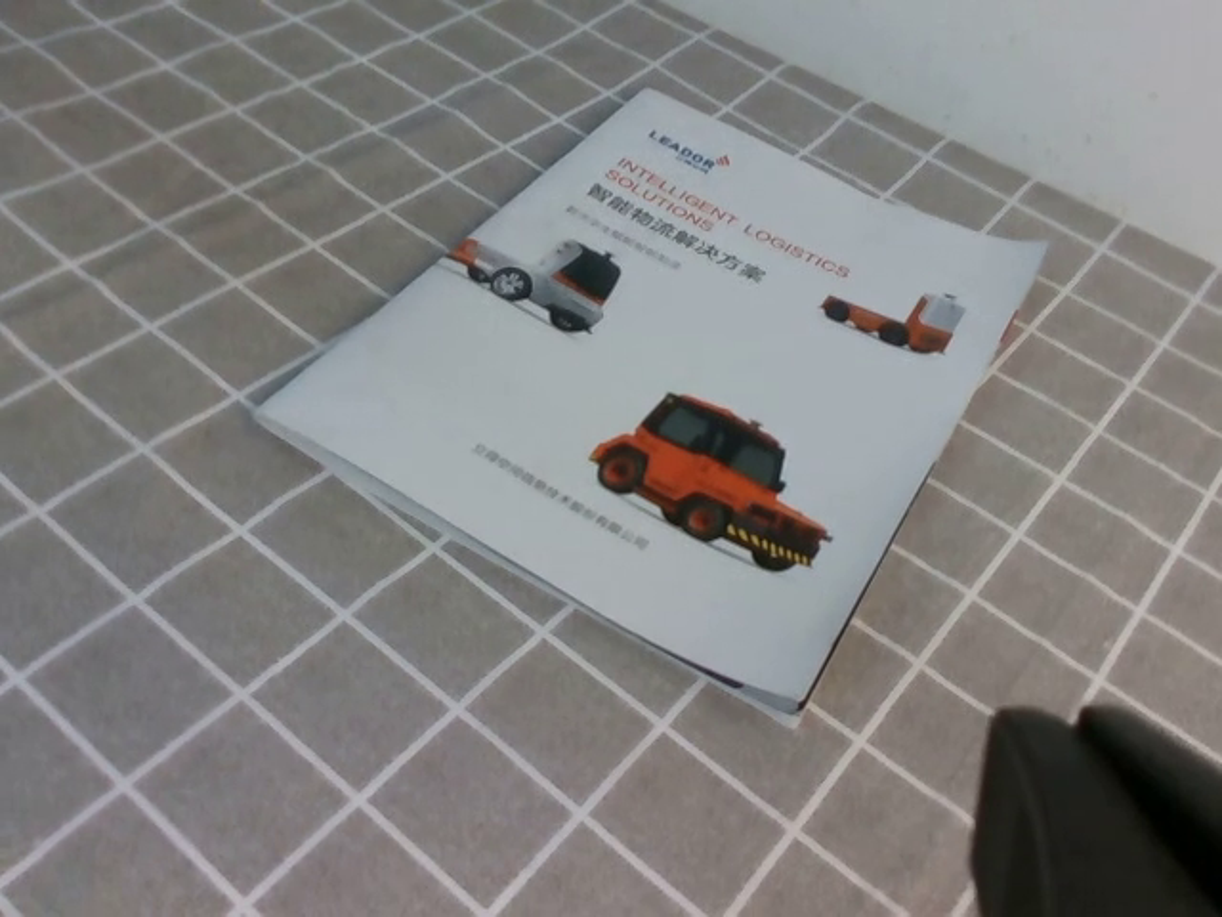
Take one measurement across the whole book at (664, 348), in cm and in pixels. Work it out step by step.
Real size ≈ 21.3 cm
Edges: (464, 240), (921, 488)
Size in the image = √((921 - 464)² + (488 - 240)²) = 520 px
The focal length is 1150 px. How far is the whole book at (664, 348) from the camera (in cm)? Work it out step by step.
Distance = focal length · real size / size in the image = 1150 · 21.3 / 520 = 47.1 cm
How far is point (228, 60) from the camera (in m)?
0.554
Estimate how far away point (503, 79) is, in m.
0.584
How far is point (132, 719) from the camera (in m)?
0.334
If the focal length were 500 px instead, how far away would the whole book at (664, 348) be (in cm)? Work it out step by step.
Distance = focal length · real size / size in the image = 500 · 21.3 / 520 = 20.5 cm
